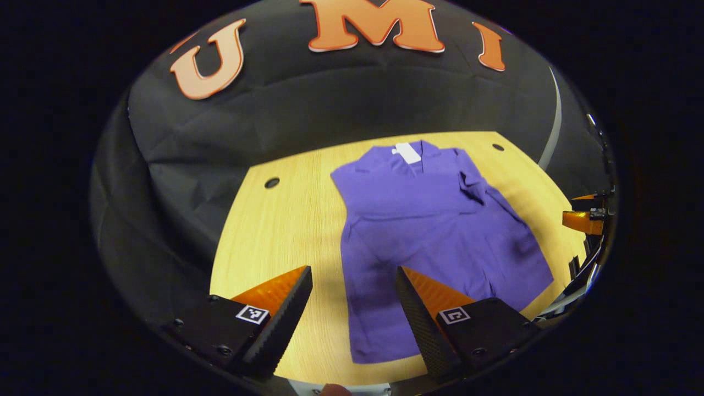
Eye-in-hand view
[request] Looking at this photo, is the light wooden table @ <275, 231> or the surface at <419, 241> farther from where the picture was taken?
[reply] the light wooden table @ <275, 231>
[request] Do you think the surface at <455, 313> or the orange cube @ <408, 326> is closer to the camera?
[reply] I can't answer that: there isn't an orange cube in the photo.
